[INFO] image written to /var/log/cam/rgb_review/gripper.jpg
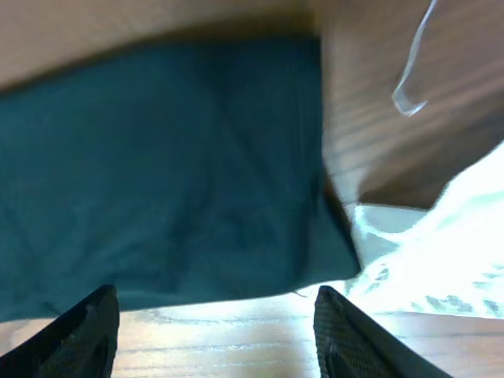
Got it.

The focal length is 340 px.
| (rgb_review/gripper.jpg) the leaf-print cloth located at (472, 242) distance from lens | 5.9 inches |
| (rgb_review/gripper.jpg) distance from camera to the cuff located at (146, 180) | 6.7 inches |
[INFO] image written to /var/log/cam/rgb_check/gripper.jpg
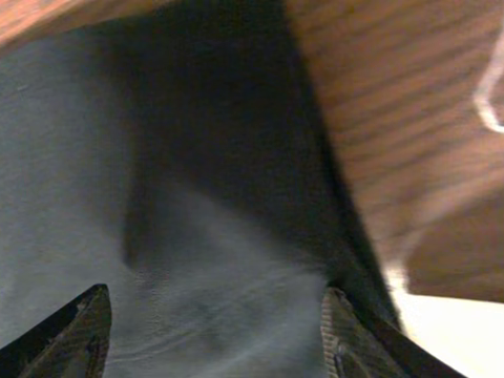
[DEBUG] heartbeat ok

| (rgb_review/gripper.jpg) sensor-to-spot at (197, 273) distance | 7.6 inches |
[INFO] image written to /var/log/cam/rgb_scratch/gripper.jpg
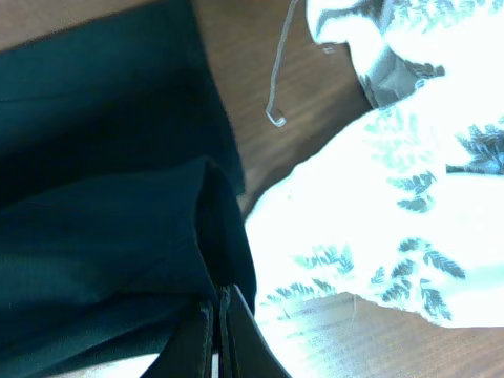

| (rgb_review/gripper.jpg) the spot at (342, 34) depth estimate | 5.3 inches |
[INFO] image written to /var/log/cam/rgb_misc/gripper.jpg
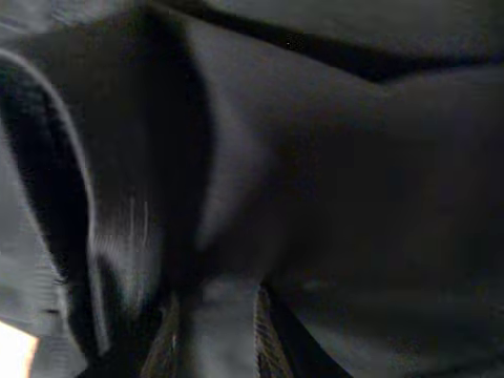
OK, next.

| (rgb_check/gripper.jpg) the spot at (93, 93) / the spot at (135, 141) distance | 0.6 inches |
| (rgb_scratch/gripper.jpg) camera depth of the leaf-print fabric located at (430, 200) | 7.6 inches |
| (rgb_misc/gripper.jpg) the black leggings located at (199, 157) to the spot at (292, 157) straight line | 1.0 inches |
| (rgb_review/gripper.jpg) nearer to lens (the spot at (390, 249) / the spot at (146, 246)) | the spot at (390, 249) |
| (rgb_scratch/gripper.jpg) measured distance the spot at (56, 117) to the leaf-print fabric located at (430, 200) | 8.9 inches |
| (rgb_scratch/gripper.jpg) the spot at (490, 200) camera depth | 7.4 inches |
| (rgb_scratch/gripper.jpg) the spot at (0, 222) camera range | 8.0 inches |
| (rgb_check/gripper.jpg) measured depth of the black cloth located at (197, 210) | 3.7 inches |
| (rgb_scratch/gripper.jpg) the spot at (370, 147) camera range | 8.0 inches |
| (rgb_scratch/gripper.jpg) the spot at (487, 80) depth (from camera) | 7.1 inches |
